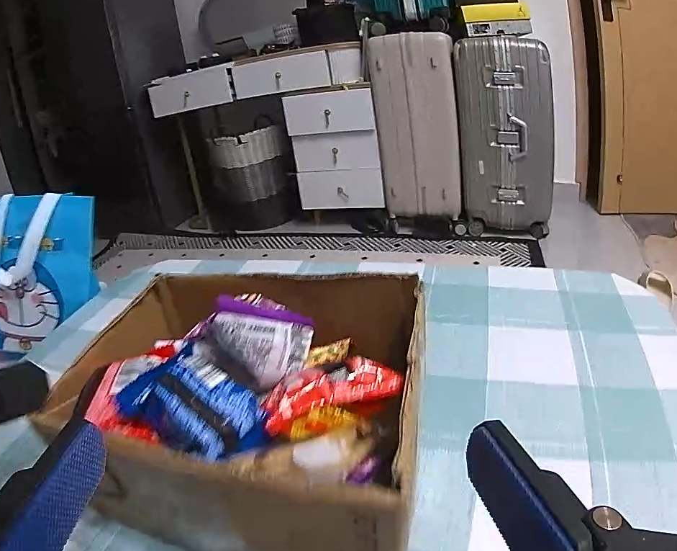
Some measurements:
Operator: Point (430, 305) or point (114, 61): which one is farther away from the camera?
Robot: point (114, 61)
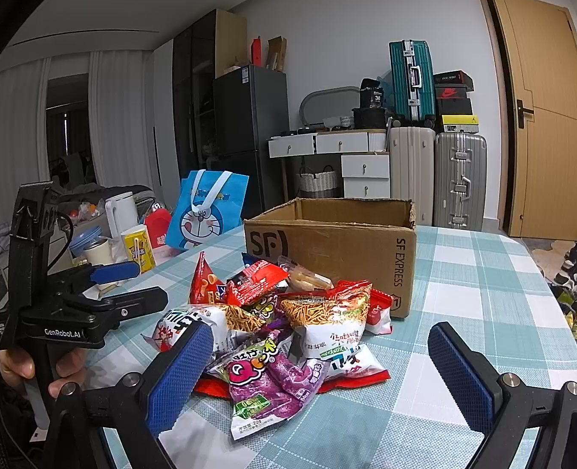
Operator: Point (289, 85) or point (222, 429): which one is farther away from the camera?
Robot: point (289, 85)
